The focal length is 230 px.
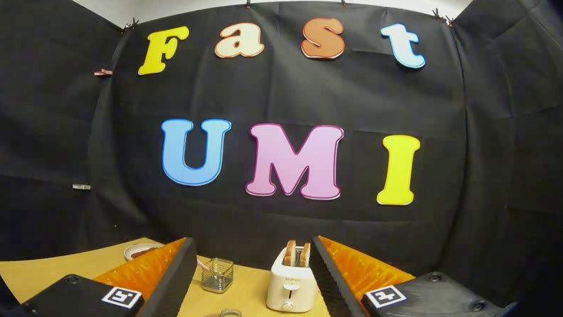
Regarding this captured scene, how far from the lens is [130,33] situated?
41.66 inches

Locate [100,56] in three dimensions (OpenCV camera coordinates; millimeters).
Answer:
(-1042, -677, 935)

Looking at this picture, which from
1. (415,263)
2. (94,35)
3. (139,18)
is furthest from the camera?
(139,18)

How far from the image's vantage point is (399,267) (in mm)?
749

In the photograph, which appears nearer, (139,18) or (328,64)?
(328,64)

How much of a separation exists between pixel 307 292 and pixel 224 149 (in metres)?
0.64

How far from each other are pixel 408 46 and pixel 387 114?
419 mm

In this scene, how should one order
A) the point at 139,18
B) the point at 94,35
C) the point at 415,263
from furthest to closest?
the point at 139,18 > the point at 94,35 > the point at 415,263

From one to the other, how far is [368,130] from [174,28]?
45.58 inches

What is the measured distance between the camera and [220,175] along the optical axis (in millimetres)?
867

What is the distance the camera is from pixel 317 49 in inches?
34.90

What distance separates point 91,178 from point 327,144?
1166 mm

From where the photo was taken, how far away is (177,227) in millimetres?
879

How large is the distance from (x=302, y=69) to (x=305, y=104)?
0.18 metres

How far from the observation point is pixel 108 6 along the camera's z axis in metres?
0.90

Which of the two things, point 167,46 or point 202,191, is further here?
point 167,46

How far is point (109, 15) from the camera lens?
0.94 m

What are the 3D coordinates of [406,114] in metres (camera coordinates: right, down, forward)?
(0.493, -0.187, 0.808)

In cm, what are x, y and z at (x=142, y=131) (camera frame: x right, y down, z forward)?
(-64.4, -13.8, 94.4)

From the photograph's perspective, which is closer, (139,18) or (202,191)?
(202,191)

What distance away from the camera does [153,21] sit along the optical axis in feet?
3.43

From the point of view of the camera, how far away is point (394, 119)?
0.81m

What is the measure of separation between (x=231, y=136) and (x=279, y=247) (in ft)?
1.69
